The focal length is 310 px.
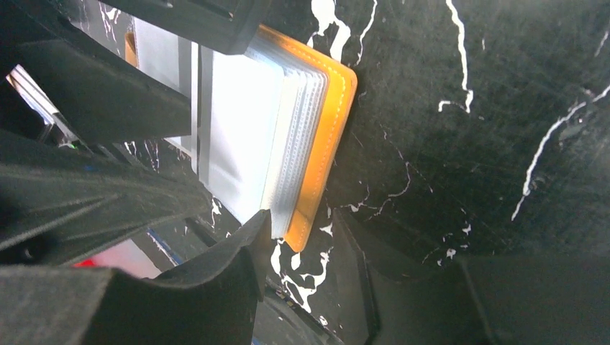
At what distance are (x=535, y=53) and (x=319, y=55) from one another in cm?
7.2

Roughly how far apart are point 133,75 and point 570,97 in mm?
177

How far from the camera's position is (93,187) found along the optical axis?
4.60 inches

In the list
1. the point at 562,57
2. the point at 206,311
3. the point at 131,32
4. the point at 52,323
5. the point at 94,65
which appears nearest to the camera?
the point at 52,323

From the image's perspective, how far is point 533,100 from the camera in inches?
3.46

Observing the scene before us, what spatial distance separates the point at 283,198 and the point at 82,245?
90 mm

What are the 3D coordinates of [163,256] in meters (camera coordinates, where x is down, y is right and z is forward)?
(0.091, -0.160, 0.350)

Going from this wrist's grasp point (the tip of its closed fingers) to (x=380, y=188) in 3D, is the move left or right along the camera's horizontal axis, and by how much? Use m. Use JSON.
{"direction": "right", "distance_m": 0.034}

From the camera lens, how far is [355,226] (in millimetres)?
115

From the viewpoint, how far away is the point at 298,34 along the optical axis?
131 mm

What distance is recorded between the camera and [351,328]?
10.2cm

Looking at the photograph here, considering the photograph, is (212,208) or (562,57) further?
(212,208)

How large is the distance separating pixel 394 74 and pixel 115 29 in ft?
0.743

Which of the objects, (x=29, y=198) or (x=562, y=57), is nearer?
(x=562, y=57)

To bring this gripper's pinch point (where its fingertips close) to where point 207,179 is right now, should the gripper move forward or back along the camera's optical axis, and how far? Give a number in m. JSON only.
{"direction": "forward", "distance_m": 0.040}

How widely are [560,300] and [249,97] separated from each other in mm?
124

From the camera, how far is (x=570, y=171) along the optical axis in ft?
0.290

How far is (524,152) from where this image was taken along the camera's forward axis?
0.308 ft

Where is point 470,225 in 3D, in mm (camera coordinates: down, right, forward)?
(18, 60, 113)

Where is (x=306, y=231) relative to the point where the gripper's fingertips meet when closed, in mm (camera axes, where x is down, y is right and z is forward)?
(10, 2, 13)

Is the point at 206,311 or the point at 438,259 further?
the point at 438,259

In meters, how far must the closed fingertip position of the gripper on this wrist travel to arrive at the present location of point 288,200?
0.010

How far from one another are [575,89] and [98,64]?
185 mm

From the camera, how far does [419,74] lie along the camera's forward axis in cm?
10.5

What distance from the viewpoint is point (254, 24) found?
10.9cm

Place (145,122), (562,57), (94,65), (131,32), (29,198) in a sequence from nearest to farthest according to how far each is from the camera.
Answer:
(562,57), (29,198), (94,65), (145,122), (131,32)

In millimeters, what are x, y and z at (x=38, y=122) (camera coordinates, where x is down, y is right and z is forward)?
(-29, -146, 168)
